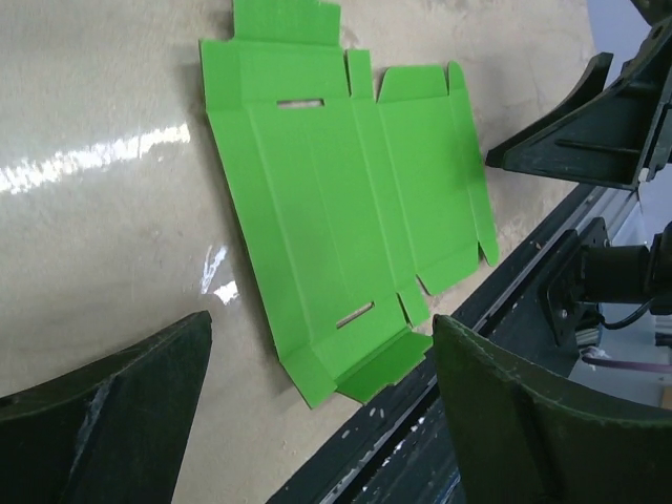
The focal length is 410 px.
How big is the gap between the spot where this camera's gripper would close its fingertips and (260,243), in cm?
6.6

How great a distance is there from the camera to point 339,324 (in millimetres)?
233

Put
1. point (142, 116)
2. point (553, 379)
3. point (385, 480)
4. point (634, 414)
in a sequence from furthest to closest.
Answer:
point (385, 480)
point (142, 116)
point (553, 379)
point (634, 414)

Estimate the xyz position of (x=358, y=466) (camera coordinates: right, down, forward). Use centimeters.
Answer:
(0.9, 12.6, 24.2)

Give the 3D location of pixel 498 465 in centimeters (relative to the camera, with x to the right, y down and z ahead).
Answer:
(3.3, 4.5, 8.7)

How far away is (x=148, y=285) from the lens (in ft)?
0.556

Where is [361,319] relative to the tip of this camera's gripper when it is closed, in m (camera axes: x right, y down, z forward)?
(0.019, 0.014, 0.097)

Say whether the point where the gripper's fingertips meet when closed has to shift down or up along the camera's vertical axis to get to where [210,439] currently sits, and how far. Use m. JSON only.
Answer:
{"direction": "down", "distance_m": 0.059}

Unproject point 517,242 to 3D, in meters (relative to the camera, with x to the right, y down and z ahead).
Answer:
(0.166, -0.013, 0.388)

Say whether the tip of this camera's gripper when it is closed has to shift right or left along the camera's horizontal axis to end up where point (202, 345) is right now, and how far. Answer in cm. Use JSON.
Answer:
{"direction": "left", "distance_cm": 3.9}

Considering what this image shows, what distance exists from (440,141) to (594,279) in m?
0.259

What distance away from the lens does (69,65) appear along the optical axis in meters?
0.153

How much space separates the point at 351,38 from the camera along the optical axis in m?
0.251

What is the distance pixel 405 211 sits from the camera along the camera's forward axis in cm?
27.7

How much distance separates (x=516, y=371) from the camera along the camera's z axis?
0.091m

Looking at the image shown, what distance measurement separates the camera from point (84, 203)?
155mm

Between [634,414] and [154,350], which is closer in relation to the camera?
[634,414]

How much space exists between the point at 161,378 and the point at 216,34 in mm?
163

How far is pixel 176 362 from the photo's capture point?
4.56 inches

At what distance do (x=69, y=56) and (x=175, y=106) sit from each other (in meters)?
0.041

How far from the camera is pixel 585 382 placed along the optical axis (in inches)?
18.41

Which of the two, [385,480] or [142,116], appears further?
[385,480]

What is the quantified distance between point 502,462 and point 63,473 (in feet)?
0.270

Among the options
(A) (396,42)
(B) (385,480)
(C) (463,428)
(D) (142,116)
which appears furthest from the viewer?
(A) (396,42)

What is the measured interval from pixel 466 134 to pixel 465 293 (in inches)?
5.01

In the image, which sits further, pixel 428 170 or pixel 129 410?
pixel 428 170

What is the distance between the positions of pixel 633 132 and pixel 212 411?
0.976 feet
